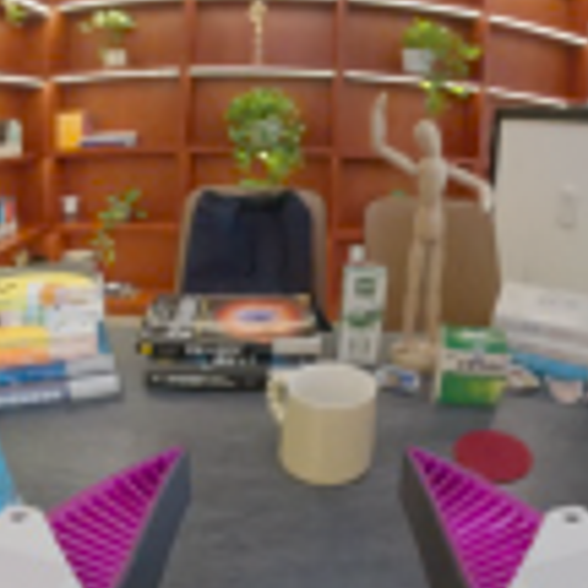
Query: How far into the scene is the slim bottle near (367, 302), counting from the camera?
Options: 0.62 meters | 1.28 meters
Result: 0.62 meters
Query: Depth of the cream cup near (329, 421) from the viewer?
Options: 0.22 meters | 0.40 meters | 0.13 meters | 0.70 meters
Result: 0.40 meters
Query: Quick sanity check: the spot at pixel (351, 127) more than 6.1 meters out from the camera?
Options: No | Yes
Result: No
Query: Tell me the distance between the spot at pixel (487, 307) and the spot at pixel (176, 166).
Options: 3.73 meters | 7.13 meters | 1.95 meters | 13.63 meters
Result: 1.95 meters
Query: How far from the slim bottle near (367, 302) is the grey table near (307, 585)?
Options: 0.24 meters | 0.38 meters
Result: 0.38 meters
Query: Checking: how far is the spot at pixel (176, 166) from my camera right now?
Options: 1.55 meters | 0.93 meters | 2.59 meters
Result: 2.59 meters
Query: Hey, which is nearer the camera, the blue chair near (253, 247) or the grey table near (307, 585)?
Options: the blue chair | the grey table
Result: the grey table
Query: When you look at this picture and think about how far things are from the camera, which would you say is nearer, the spot at pixel (144, 220) or the spot at pixel (2, 209)?
Options: the spot at pixel (144, 220) | the spot at pixel (2, 209)
Result: the spot at pixel (2, 209)
